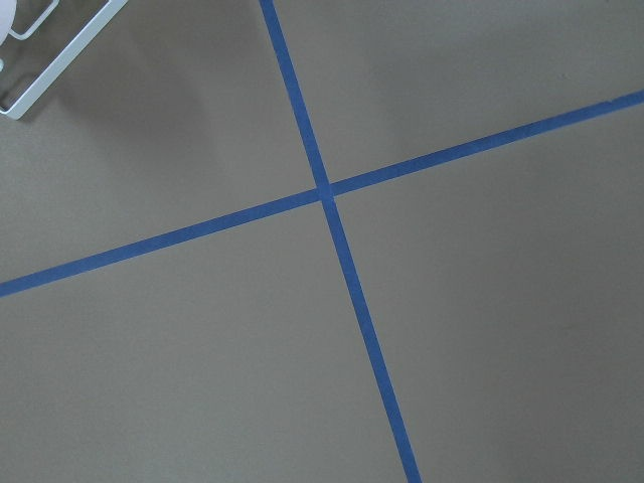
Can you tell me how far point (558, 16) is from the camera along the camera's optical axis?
35.9 centimetres

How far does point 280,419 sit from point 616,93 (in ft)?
1.167

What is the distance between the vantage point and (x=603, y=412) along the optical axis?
0.352m

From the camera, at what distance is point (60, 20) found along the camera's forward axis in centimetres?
34.4

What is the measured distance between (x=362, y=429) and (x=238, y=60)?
0.289 meters

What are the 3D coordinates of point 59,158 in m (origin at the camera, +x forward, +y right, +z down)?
(0.343, -0.193, -0.063)

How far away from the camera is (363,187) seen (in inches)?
13.79

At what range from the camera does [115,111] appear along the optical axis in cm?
34.6

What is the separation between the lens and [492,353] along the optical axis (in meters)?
0.351

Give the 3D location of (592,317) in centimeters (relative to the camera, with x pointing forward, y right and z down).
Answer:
(35.4, 20.4, 5.5)

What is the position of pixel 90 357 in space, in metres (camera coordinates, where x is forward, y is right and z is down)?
(0.341, -0.169, 0.083)

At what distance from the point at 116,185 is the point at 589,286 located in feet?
1.187

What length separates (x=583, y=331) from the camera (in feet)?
1.159

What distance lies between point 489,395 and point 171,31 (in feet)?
1.184

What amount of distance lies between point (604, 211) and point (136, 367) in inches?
14.54

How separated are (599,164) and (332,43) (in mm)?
223

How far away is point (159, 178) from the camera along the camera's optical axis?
34.6 cm

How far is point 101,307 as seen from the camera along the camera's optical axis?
13.46 inches
